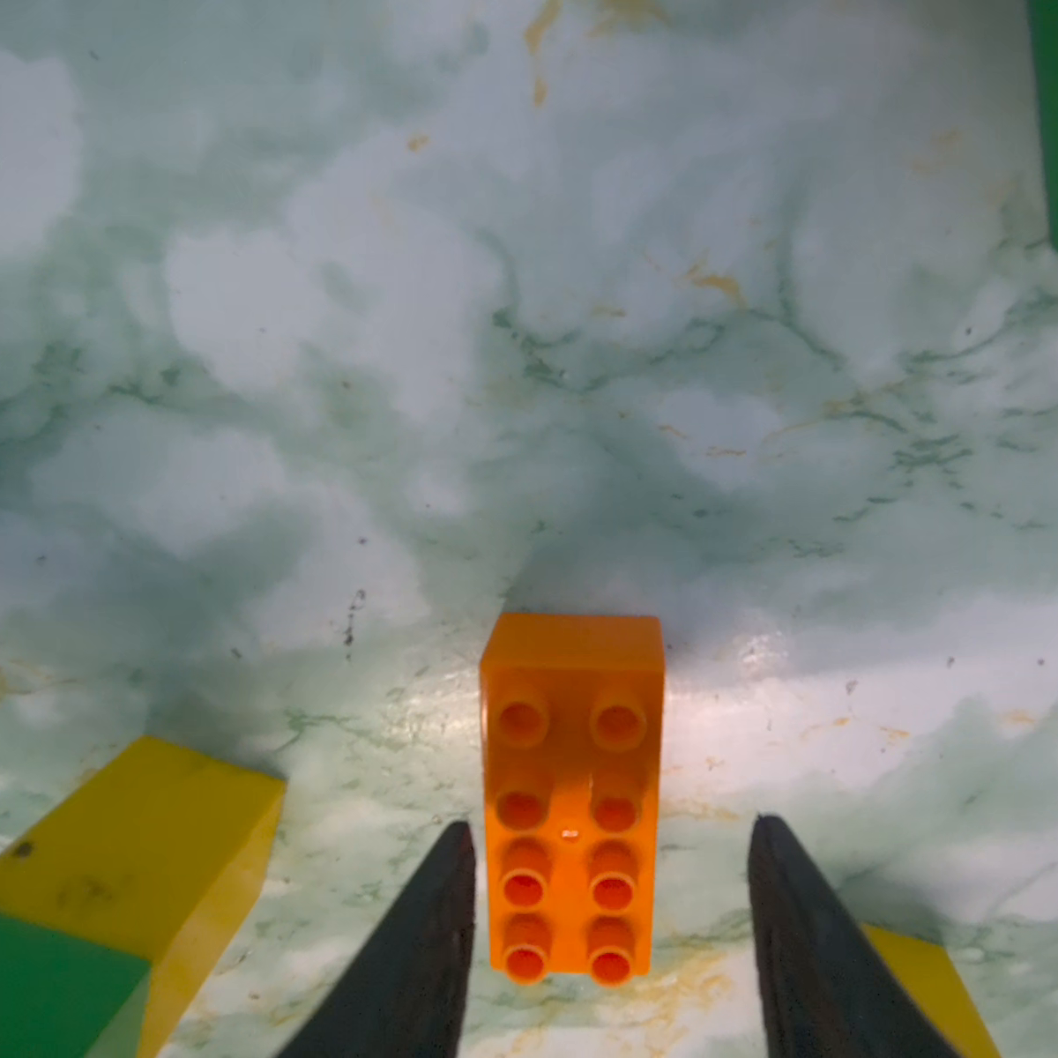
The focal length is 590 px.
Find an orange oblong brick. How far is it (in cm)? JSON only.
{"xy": [572, 674], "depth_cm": 9.7}
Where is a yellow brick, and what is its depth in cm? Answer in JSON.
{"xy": [137, 872], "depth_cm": 10.2}
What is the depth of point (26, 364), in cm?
10.6
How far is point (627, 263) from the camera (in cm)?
10.0
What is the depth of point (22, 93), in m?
0.095
